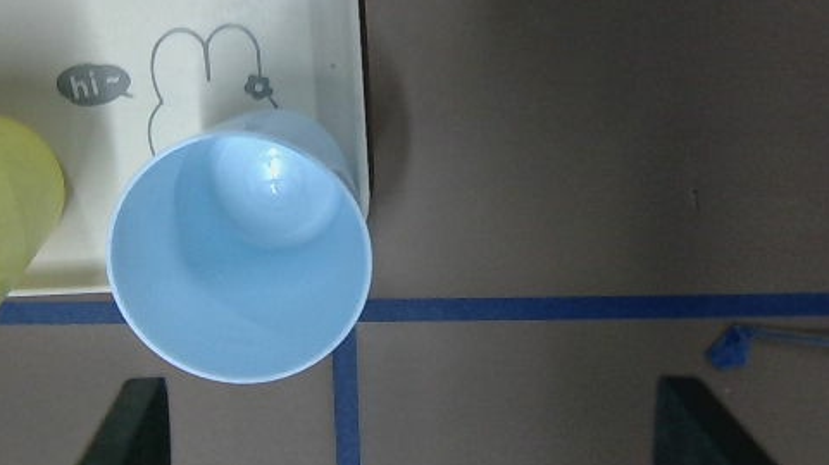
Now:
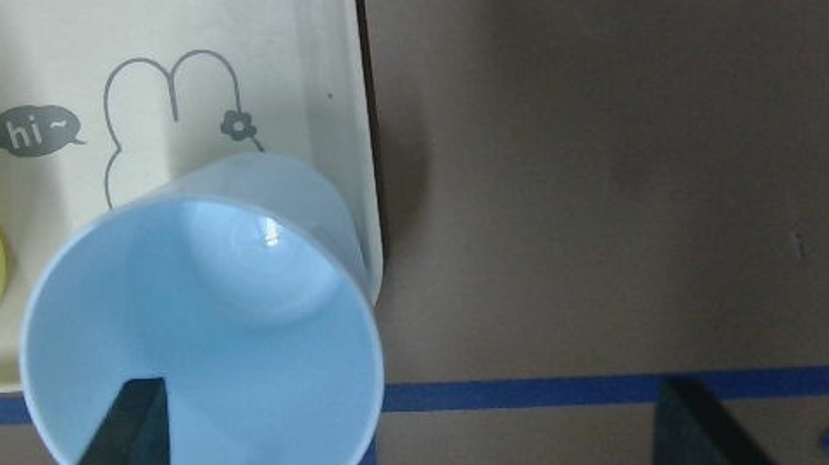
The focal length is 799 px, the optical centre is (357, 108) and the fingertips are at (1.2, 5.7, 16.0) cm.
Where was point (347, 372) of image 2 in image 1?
[340, 277]
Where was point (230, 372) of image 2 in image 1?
[247, 280]
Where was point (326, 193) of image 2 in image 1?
[329, 142]
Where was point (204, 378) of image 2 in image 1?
[227, 280]
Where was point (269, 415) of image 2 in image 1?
[277, 310]
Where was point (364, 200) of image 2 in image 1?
[357, 151]
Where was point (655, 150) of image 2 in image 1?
[596, 119]
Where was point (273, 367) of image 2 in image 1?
[280, 278]
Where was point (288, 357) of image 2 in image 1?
[292, 271]
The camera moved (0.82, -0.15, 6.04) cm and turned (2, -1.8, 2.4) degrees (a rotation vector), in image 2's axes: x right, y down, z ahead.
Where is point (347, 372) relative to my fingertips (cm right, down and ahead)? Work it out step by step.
Same point in image 1: (340, 277)
Lens distortion: small
Without the rotation = (340, 277) rotated by (-2, 1.8, -2.4) degrees = (373, 306)
Shift in y = 306 - 372 = -66 px
Pixels from centre = 306 - 108 = 198 px
Depth = (focal length * move down - pixels from centre * move ahead) / shift = (799 * (-0.15) - 198 * 6.04) / (-66) = (-119.85 - 1195.92) / (-66) = -1315.77 / (-66) = 19.9 cm
Right of the camera = (x - centre x) * depth / focal length = (347 - 357) * 19.9 / 799 = -0.2 cm
Down from the camera = (y - centre y) * depth / focal length = (372 - 108) * 19.9 / 799 = 6.6 cm
Offset = (right, down, depth) - fingertips = (-0.2, 6.6, 19.9) - (1.2, 5.7, 16.0) = (-1.4, 0.9, 3.9) cm
Would the fingertips close on that exact spot? no
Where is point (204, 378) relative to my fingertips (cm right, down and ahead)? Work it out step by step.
Same point in image 1: (227, 280)
Lens distortion: small
Without the rotation = (227, 280) rotated by (-2, 1.8, -2.4) degrees = (260, 313)
Shift in y = 313 - 378 = -65 px
Pixels from centre = 313 - 108 = 205 px
Depth = (focal length * move down - pixels from centre * move ahead) / shift = (799 * (-0.15) - 205 * 6.04) / (-65) = (-119.85 - 1238.2) / (-65) = -1358.05 / (-65) = 20.9 cm
Right of the camera = (x - centre x) * depth / focal length = (204 - 357) * 20.9 / 799 = -4.0 cm
Down from the camera = (y - centre y) * depth / focal length = (378 - 108) * 20.9 / 799 = 7.1 cm
Offset = (right, down, depth) - fingertips = (-4.0, 7.1, 20.9) - (1.2, 5.7, 16.0) = (-5.2, 1.4, 4.9) cm
Would the fingertips close on that exact spot? no
